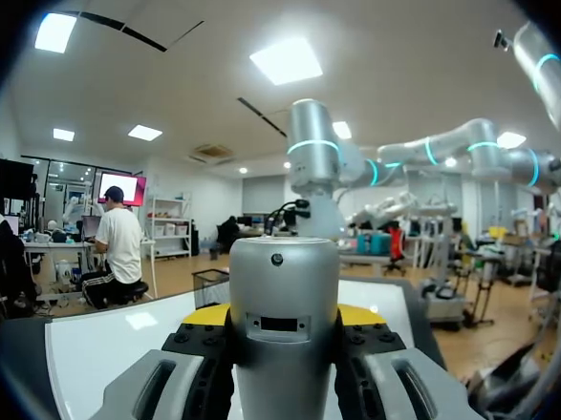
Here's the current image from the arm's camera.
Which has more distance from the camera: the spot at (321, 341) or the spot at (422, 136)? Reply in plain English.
Of the spot at (422, 136) and the spot at (321, 341), the more remote from the camera is the spot at (422, 136).

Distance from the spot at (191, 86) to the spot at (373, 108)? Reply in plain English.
The spot at (373, 108) and the spot at (191, 86) are 248 cm apart.

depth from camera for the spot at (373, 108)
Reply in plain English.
Relative to the camera, the spot at (373, 108) sits at a depth of 243 cm.

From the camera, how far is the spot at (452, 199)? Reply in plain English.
Along the camera's viewing axis, the spot at (452, 199) is 363 cm out.

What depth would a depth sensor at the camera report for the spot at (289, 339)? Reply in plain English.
The spot at (289, 339) lies at roughly 7 cm from the camera.

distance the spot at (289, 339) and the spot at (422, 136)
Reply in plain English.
From the spot at (289, 339) to the spot at (422, 136) it is 409 cm.

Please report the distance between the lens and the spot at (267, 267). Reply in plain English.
In camera coordinates, the spot at (267, 267) has a depth of 7 cm.

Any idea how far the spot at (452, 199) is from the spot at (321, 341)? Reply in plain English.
Measured in 3D, the distance from the spot at (452, 199) to the spot at (321, 341) is 550 cm.

